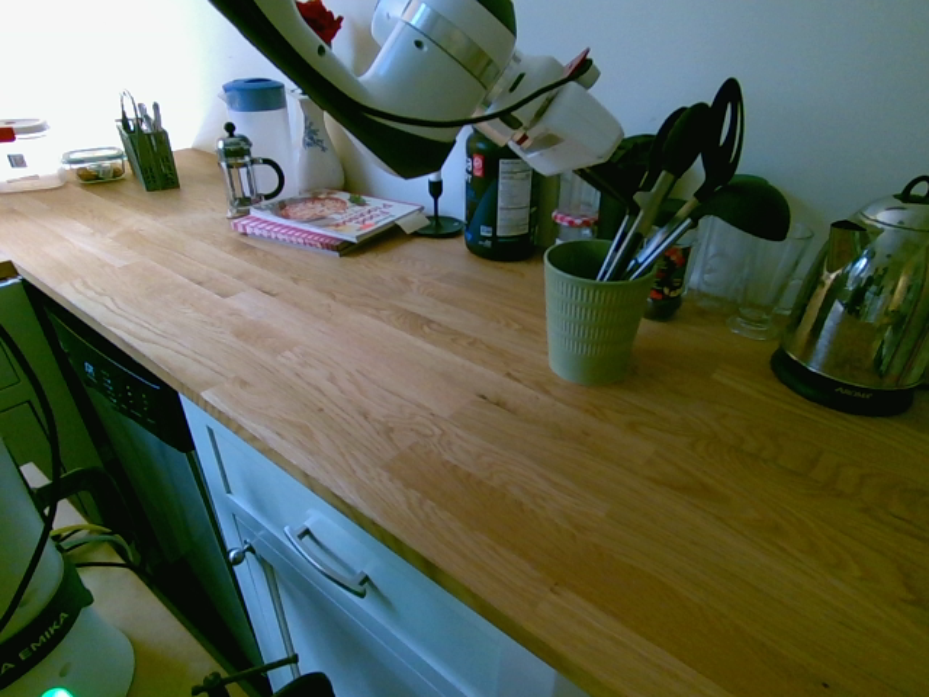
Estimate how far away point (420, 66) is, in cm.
46.8
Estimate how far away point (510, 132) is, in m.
0.576
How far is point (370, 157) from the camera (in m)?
0.509
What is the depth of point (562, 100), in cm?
52.5
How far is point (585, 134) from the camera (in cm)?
52.8
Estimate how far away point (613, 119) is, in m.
0.528
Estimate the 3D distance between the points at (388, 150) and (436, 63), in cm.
8.0
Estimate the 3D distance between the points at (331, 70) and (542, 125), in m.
0.201
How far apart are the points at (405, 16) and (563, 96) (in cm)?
15.6
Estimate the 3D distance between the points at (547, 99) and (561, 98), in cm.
1.5
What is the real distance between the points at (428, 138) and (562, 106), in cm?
13.1
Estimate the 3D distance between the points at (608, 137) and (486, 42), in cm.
14.2
